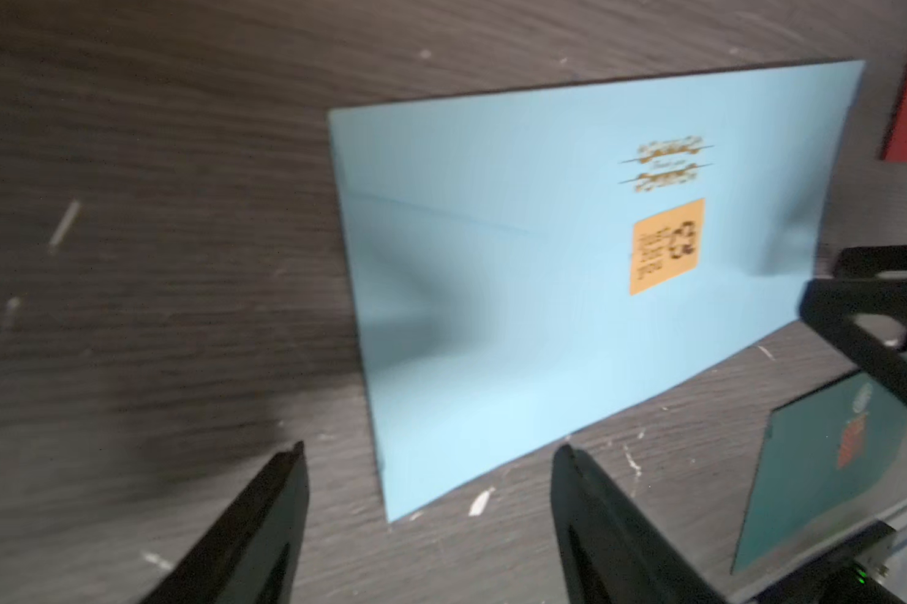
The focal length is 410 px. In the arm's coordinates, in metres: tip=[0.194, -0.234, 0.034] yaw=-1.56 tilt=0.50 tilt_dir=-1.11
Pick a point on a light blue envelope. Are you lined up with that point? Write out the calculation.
Light blue envelope: pixel (499, 192)
Spot straight below the gripper: (385, 419)
Error right in the picture ≈ 0.034 m
Error up in the picture ≈ 0.058 m
Picture right, in the arm's axes = (cos(yaw), sin(yaw)) = (cos(-1.56), sin(-1.56)) = (0.011, -1.000)
Picture up, in the arm's axes = (-sin(yaw), cos(yaw)) = (1.000, 0.011)
Move = error right × picture right + error up × picture up = 0.034 × (0.011, -1.000) + 0.058 × (1.000, 0.011) = (0.058, -0.033) m
Goal = tip + move = (0.194, -0.234) + (0.058, -0.033) = (0.252, -0.267) m
Length of the move = √(0.058² + (-0.033)²) = 0.067 m
Lined up (within 0.02 m)? 0.067 ≥ 0.02, so no
